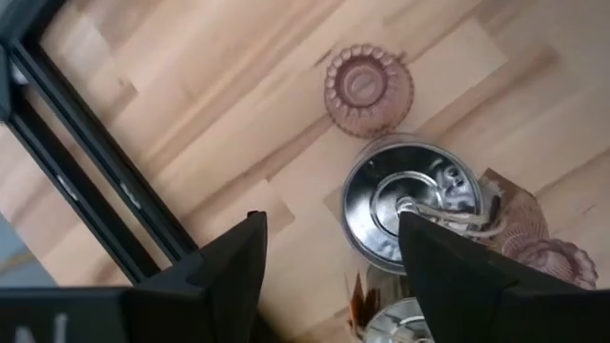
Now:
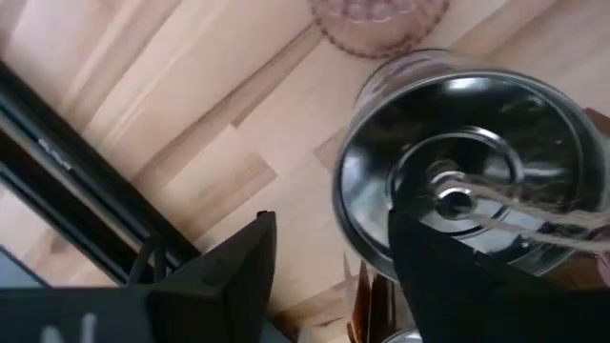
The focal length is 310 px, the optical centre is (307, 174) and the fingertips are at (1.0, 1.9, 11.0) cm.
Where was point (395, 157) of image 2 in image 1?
[375, 192]
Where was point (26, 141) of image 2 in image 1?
[110, 185]
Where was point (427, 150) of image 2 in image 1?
[392, 184]
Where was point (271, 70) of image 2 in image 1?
[296, 143]
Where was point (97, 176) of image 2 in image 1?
[159, 213]
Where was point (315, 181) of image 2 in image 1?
[323, 222]
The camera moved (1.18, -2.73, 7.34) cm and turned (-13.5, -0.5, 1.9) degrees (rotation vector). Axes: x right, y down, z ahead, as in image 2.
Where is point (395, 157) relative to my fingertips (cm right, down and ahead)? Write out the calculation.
In image 1: (375, 192)
Lens distortion: small
Corrected for the turn = (375, 192) rotated by (13.5, 0.5, -1.9) degrees = (378, 116)
Disparity in y = 116 - 157 = -41 px
Pixels from centre = 116 - 174 = -58 px
Depth = (focal length * move down - pixels from centre * move ahead) / disparity = (310 * (-2.73) - (-58) * 7.34) / (-41) = (-846.3 - (-425.72)) / (-41) = -420.58 / (-41) = 10.3 cm
Right of the camera = (x - centre x) * depth / focal length = (395 - 307) * 10.3 / 310 = 2.9 cm
Down from the camera = (y - centre y) * depth / focal length = (157 - 174) * 10.3 / 310 = -0.6 cm
Offset = (right, down, depth) - fingertips = (2.9, -0.6, 10.3) - (1.0, 1.9, 11.0) = (1.9, -2.5, -0.7) cm
Between the fingers? no
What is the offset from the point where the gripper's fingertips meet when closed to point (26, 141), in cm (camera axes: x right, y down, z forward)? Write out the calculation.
In image 1: (110, 185)
Lens distortion: small
Corrected for the turn = (110, 185) rotated by (13.5, 0.5, -1.9) degrees = (110, 118)
Disparity in x = 110 - 26 = 84 px
Pixels from centre = 110 - 307 = -197 px
Depth = (focal length * move right - pixels from centre * move ahead) / disparity = (310 * 1.18 - (-197) * 7.34) / 84 = (365.8 - (-1445.98)) / 84 = 1811.78 / 84 = 21.6 cm
Right of the camera: about -19.9 cm
Down from the camera: about -2.4 cm
Offset = (right, down, depth) - fingertips = (-19.9, -2.4, 21.6) - (1.0, 1.9, 11.0) = (-20.9, -4.3, 10.6) cm
Between the fingers? no
